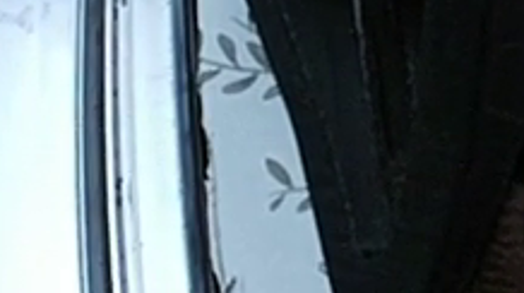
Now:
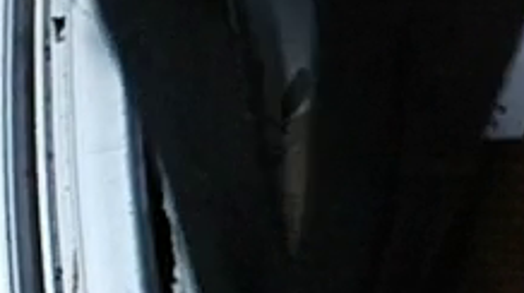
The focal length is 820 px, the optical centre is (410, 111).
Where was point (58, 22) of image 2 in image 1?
out of view
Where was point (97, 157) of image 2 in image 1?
[151, 88]
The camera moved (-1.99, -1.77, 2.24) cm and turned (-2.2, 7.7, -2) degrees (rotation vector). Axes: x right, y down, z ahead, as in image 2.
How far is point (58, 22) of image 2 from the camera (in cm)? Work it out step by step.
Match in image 1: out of view, so can't triangulate
Estimated depth ≈ 11.6 cm
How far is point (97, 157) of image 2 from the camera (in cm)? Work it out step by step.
Match in image 1: (151, 88)
Lens distortion: too large to triangulate
Estimated depth ≈ 11.0 cm
